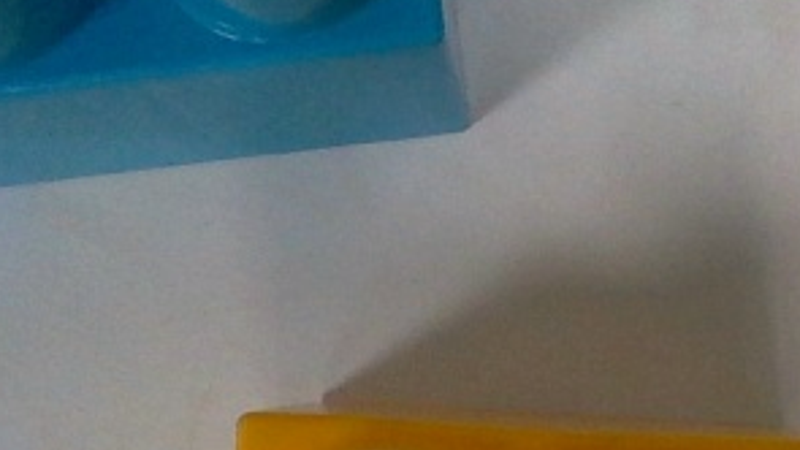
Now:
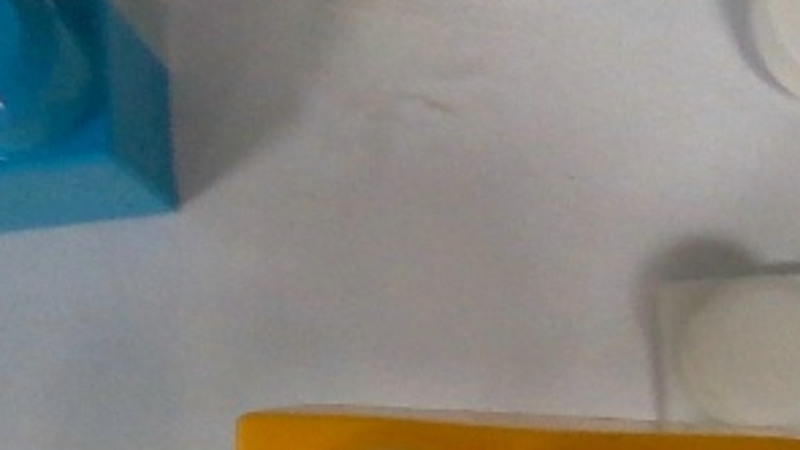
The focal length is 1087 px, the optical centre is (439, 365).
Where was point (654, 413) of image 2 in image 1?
out of view
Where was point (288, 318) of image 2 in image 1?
[646, 298]
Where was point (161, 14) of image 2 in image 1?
out of view
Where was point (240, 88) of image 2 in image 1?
out of view
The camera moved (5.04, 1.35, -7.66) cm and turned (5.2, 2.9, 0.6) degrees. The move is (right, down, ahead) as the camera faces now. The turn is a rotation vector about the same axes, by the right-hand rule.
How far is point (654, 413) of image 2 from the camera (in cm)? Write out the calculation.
In image 1: out of view, so can't triangulate
Estimated depth: about 21.6 cm
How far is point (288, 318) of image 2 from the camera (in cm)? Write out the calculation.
In image 1: (646, 298)
Lens distortion: small
Without the rotation = (646, 298) rotated by (-5.2, -2.9, -0.6) degrees = (589, 395)
Shift in x = 589 - 288 = 301 px
Pixels from centre = 589 - 439 = 150 px
Depth = (focal length * move right - pixels from centre * move ahead) / shift = (1087 * 5.04 - 150 * (-7.66)) / 301 = (5478.48 - (-1149)) / 301 = 6627.48 / 301 = 22.0 cm
